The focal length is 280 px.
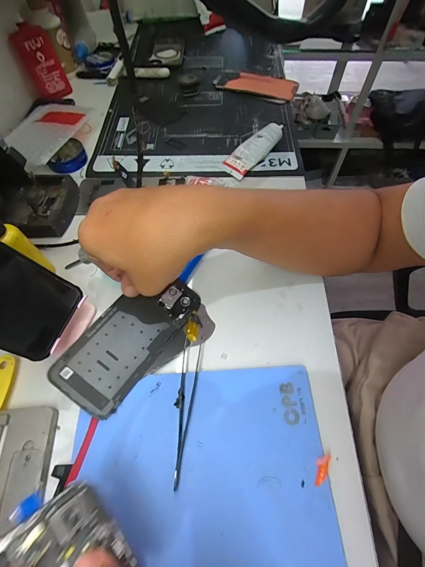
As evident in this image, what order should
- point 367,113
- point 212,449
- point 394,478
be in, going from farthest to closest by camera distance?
point 367,113, point 394,478, point 212,449

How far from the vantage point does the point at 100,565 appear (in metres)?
0.150

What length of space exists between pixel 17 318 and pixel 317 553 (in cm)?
30.9

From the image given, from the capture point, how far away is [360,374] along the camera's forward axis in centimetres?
40.6

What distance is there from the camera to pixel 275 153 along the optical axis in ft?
1.461

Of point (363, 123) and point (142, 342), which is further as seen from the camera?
point (363, 123)

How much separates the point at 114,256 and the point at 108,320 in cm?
10.0

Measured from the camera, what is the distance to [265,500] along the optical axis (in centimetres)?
22.8

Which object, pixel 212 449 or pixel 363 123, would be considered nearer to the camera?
pixel 212 449

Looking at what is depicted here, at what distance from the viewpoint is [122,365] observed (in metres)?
0.279

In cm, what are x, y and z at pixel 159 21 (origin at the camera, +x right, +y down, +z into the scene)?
(-12.8, -64.3, 69.3)

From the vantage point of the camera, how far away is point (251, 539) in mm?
215

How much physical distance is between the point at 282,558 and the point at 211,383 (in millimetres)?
140

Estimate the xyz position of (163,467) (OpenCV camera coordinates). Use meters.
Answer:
(-0.042, 0.158, 0.240)

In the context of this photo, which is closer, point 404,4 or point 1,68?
point 1,68

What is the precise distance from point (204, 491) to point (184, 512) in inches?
0.80

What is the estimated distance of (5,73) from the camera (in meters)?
0.475

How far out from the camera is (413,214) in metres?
0.266

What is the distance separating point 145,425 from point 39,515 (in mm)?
100

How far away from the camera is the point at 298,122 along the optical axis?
1187mm

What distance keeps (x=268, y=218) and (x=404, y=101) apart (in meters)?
1.382

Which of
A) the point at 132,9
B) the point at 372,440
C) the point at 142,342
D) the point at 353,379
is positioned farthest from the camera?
the point at 132,9

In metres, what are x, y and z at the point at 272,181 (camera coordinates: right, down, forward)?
(0.094, -0.159, 0.433)
